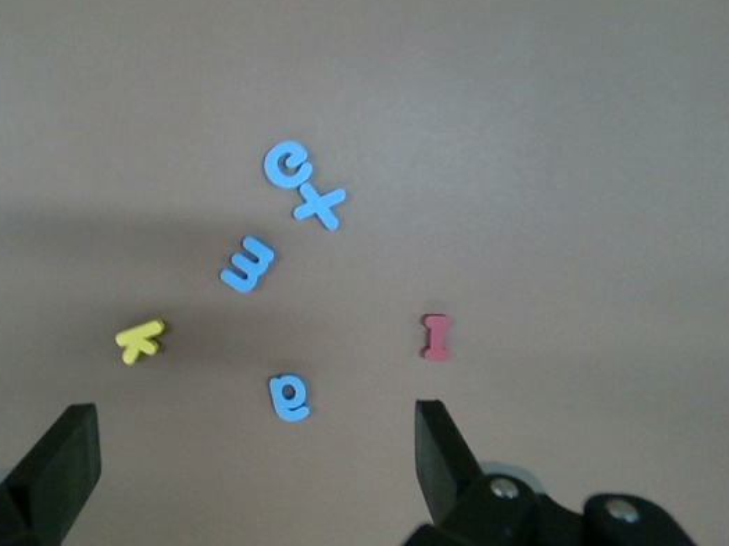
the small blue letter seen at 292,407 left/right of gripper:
right
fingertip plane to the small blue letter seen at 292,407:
20 centimetres
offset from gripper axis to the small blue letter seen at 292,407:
right 1 centimetre / down 10 centimetres
